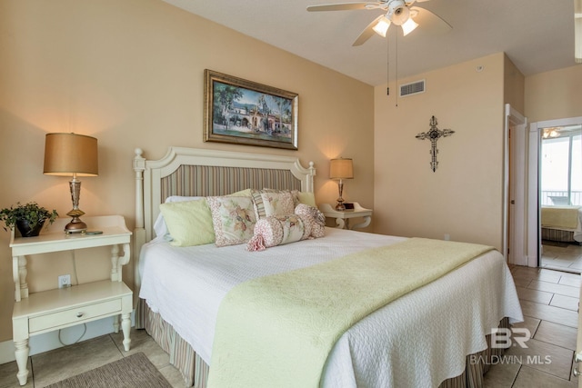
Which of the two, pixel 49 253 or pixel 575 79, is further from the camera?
pixel 575 79

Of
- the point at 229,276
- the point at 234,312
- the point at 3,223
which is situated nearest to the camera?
the point at 234,312

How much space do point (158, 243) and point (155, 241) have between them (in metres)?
0.15

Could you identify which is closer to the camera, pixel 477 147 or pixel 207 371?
pixel 207 371

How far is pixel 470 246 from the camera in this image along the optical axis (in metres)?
2.04

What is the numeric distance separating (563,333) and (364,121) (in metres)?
3.34

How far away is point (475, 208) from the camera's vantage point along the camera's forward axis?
12.4 feet

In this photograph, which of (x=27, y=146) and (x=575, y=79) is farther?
(x=575, y=79)

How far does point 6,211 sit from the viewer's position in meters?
1.78

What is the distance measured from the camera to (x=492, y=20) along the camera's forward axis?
2.86m

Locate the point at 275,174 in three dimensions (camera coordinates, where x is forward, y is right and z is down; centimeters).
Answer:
(331, -17, -23)

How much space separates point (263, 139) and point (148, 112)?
1.18 metres

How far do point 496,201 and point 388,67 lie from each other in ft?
7.21

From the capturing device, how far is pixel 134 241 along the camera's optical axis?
2408mm

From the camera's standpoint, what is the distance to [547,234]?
19.3 feet

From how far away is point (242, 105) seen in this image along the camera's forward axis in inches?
120

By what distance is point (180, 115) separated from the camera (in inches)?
106

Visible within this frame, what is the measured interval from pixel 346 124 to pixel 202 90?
2232mm

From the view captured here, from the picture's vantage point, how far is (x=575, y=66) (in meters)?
3.84

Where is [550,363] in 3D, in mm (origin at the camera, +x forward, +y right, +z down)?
(1943, 1720, 1121)

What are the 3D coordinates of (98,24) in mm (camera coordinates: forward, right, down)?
(2258, -1480, -1302)

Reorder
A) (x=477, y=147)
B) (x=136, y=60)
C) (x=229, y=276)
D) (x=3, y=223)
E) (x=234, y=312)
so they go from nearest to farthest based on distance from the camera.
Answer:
(x=234, y=312)
(x=229, y=276)
(x=3, y=223)
(x=136, y=60)
(x=477, y=147)

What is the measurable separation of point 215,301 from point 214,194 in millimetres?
1625
